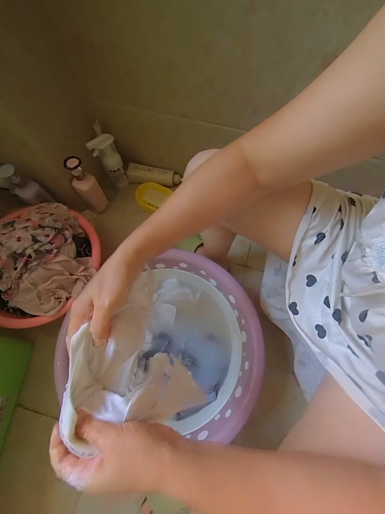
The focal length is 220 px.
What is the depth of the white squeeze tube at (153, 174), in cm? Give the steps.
Endpoints: (126, 171), (181, 182)
Actual span ≈ 22.7 cm
Apparent span = sqrt((181 - 126)^2 + (182 - 171)^2) = 56 px
Depth = focal length * actual span / apparent span = 220 * 22.7 / 56 = 89.2 cm
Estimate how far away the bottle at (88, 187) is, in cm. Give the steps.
Endpoints: (65, 158), (105, 209)
Actual span ≈ 22.7 cm
Apparent span = sqrt((105 - 65)^2 + (209 - 158)^2) = 65 px
Depth = focal length * actual span / apparent span = 220 * 22.7 / 65 = 76.8 cm
